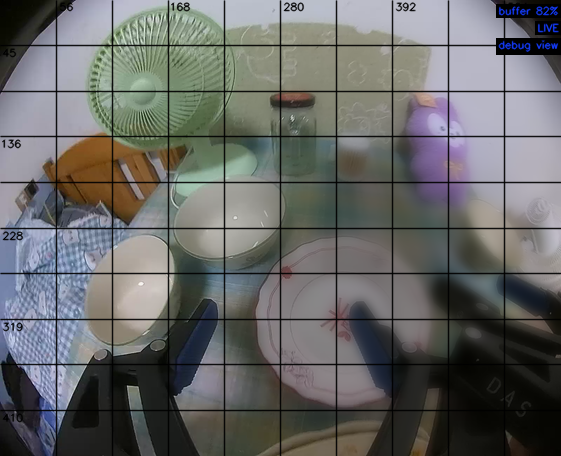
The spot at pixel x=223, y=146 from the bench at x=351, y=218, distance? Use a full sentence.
The spot at pixel x=223, y=146 and the bench at x=351, y=218 sit about 12.0 in from each other.
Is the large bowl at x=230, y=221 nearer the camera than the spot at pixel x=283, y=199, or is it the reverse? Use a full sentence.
Between the large bowl at x=230, y=221 and the spot at pixel x=283, y=199, the one closer to the camera is the spot at pixel x=283, y=199.
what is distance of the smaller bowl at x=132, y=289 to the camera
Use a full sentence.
Along the camera's viewing axis, the smaller bowl at x=132, y=289 is 8.1 in out.
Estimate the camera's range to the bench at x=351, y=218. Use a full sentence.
The camera is separated from the bench at x=351, y=218 by 11.9 in.
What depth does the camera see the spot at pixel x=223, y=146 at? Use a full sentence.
From the viewpoint of this photo, the spot at pixel x=223, y=146 is 16.4 in away.
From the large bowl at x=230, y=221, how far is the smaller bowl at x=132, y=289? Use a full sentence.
The segment joining the large bowl at x=230, y=221 and the smaller bowl at x=132, y=289 has a length of 6.0 in.
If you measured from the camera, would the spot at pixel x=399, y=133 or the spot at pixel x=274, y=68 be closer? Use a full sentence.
In the comparison between the spot at pixel x=399, y=133 and the spot at pixel x=274, y=68, the closer to the camera is the spot at pixel x=274, y=68.
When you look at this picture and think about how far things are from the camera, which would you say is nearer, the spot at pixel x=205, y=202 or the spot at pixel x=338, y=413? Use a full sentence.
Between the spot at pixel x=338, y=413 and the spot at pixel x=205, y=202, the nearer to the camera turns out to be the spot at pixel x=338, y=413.
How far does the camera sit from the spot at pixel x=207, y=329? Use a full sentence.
From the look of it, the spot at pixel x=207, y=329 is 3.7 in from the camera.
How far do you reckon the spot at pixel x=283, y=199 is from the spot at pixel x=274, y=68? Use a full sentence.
The segment joining the spot at pixel x=283, y=199 and the spot at pixel x=274, y=68 has a length of 12.2 in.
